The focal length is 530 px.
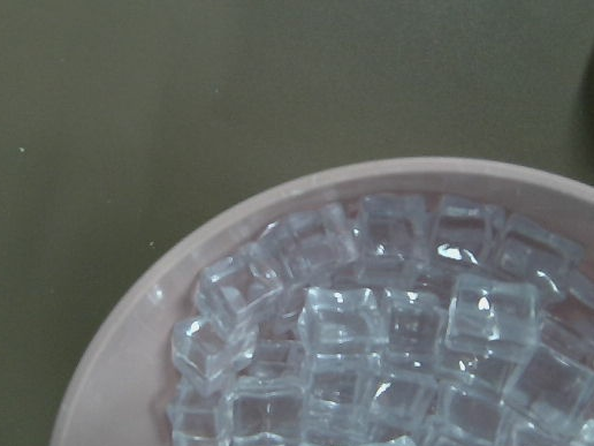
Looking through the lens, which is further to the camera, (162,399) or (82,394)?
(162,399)

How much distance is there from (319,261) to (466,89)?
0.10 m

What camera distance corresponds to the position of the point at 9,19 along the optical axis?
0.23 m

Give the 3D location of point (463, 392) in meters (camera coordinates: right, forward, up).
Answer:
(0.055, 0.179, -0.056)

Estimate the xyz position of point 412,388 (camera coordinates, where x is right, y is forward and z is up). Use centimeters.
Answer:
(3.9, 18.2, -5.6)

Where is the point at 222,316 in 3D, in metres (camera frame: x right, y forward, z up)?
(-0.025, 0.179, -0.031)

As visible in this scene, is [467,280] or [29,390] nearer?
[467,280]

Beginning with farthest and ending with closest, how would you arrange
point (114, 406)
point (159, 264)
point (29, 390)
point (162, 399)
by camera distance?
point (29, 390), point (162, 399), point (114, 406), point (159, 264)

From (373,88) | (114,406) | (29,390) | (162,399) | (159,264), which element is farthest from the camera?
(29,390)

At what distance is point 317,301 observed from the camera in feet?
0.59

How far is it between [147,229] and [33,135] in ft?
0.21

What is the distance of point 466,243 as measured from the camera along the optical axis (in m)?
0.17

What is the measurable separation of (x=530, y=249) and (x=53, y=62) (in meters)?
0.20

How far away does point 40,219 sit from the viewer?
236 millimetres

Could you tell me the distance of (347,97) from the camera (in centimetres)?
22.2

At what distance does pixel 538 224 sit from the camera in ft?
0.53

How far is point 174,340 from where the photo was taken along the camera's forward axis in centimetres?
18.1

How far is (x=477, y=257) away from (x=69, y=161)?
17.3cm

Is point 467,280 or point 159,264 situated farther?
point 467,280

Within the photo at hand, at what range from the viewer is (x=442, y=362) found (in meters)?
0.18

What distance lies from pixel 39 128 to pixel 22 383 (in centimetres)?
11.7

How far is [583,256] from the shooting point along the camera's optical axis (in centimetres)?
16.3

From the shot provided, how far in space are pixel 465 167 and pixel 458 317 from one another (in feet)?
0.21
